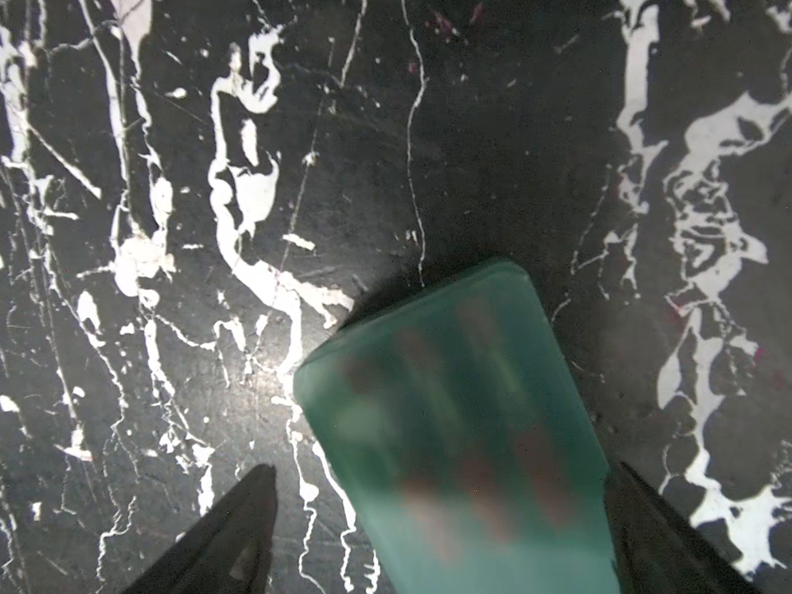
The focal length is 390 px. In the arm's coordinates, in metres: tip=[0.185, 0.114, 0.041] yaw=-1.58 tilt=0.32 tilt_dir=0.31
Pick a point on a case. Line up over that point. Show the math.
Case: pixel (456, 421)
Going straight down, the gripper lands at: (447, 464)
Offset right in the image: about 0.003 m
Offset up in the image: about 0.011 m
Image right, in the arm's axes = (cos(yaw), sin(yaw)) = (cos(-1.58), sin(-1.58)) = (-0.009, -1.000)
Image up, in the arm's axes = (-sin(yaw), cos(yaw)) = (1.000, -0.009)
Move = offset right * image right + offset up * image up = 0.003 * (-0.009, -1.000) + 0.011 * (1.000, -0.009) = (0.011, -0.003) m
Target = tip + move = (0.185, 0.114) + (0.011, -0.003) = (0.196, 0.111) m
Length of the move = sqrt(0.011^2 + (-0.003)^2) = 0.011 m
Lined up before moving (within 0.02 m)? 0.011 < 0.02, so yes
